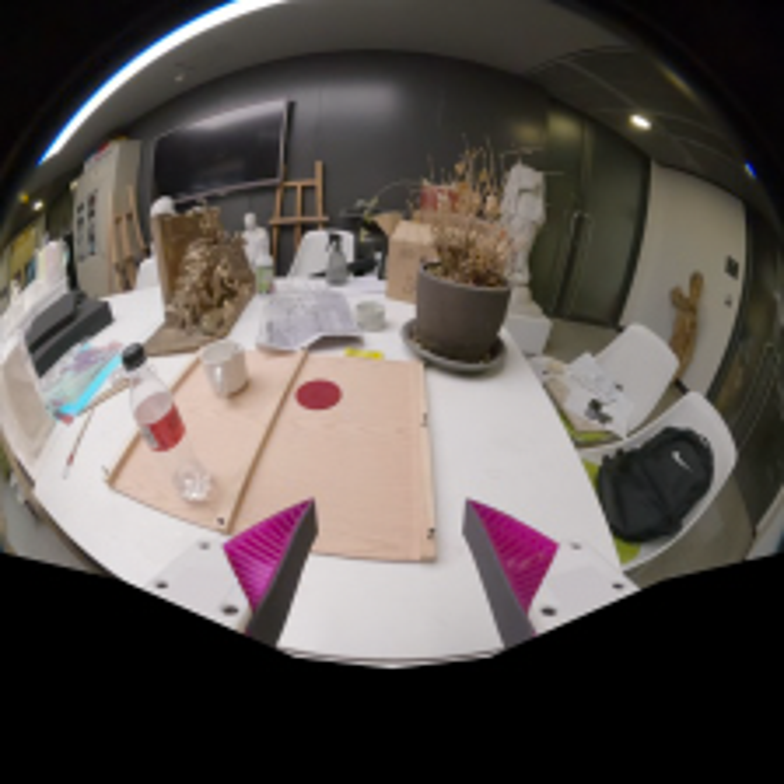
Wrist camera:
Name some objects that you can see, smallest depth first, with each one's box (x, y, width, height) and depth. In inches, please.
plastic bottle with red label: [122, 343, 88, 157], 10.5 in
wooden board: [234, 357, 204, 207], 18.4 in
wooden board: [108, 350, 196, 182], 18.9 in
white mug: [200, 340, 48, 59], 19.9 in
red round disc: [298, 382, 45, 28], 23.3 in
gray plant pot: [416, 262, 95, 98], 25.0 in
brown sculpture: [147, 210, 109, 147], 29.9 in
cardboard box: [385, 220, 53, 84], 35.4 in
white chair: [595, 322, 84, 112], 40.6 in
white statue: [500, 164, 46, 151], 70.4 in
white chair: [287, 228, 67, 48], 73.3 in
wooden easel: [270, 161, 59, 98], 84.3 in

